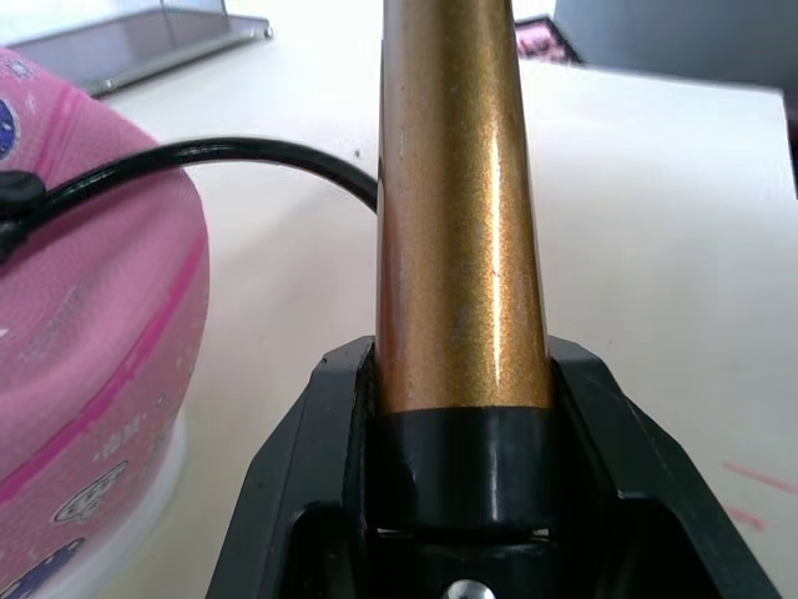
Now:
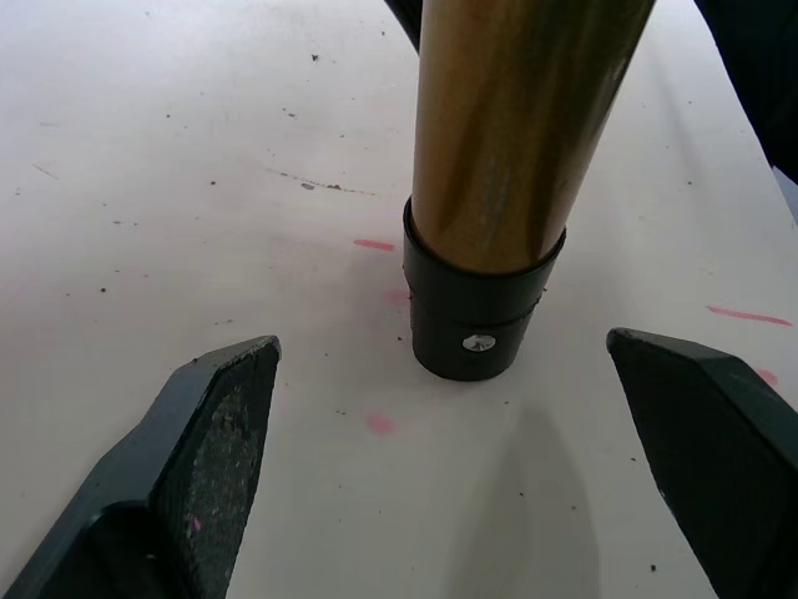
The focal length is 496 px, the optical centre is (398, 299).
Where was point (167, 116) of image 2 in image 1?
[374, 268]
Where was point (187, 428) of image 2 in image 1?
on the gripper
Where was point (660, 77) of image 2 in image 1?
[744, 274]
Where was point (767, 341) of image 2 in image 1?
[765, 494]
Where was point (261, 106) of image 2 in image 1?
hidden
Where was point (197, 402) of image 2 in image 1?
on the gripper
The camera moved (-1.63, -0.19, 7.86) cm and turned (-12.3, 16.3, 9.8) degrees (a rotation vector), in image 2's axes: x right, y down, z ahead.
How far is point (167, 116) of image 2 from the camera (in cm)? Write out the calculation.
In image 1: (374, 268)
Lens distortion: small
Without the rotation = (374, 268) rotated by (12.3, -16.3, -9.8) degrees = (208, 171)
Parallax in y = 171 - 116 = 55 px
Pixels from centre = 171 - 299 = -128 px
Depth = (focal length * move down - pixels from centre * move ahead) / parallax = (496 * (-0.19) - (-128) * 7.86) / 55 = (-94.24 - (-1006.08)) / 55 = 911.84 / 55 = 16.6 cm
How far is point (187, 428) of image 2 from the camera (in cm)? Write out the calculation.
In image 1: it moves with the camera, so can't triangulate
Estimated depth: about 6.3 cm
